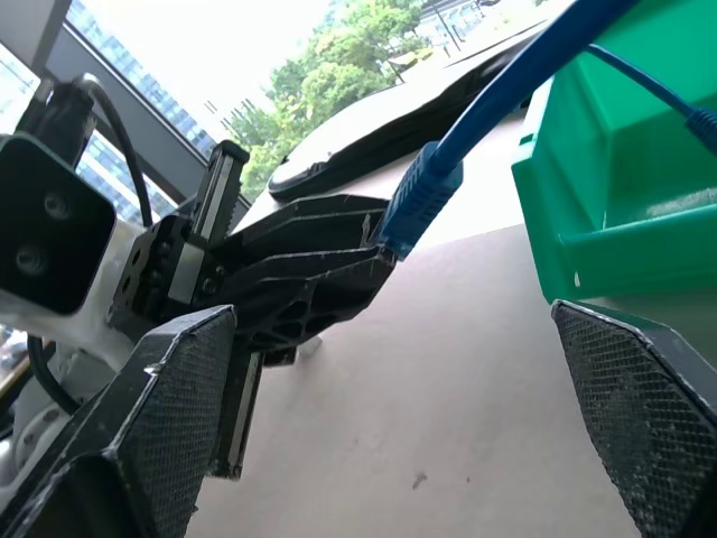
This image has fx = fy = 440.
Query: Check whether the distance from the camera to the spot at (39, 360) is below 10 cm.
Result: no
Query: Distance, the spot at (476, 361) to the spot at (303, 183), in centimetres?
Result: 45.0 cm
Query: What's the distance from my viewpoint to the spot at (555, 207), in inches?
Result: 7.7 in
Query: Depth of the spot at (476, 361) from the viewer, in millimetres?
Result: 236 mm
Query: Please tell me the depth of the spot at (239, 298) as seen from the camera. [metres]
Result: 0.144 m
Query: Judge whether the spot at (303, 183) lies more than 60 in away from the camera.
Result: no
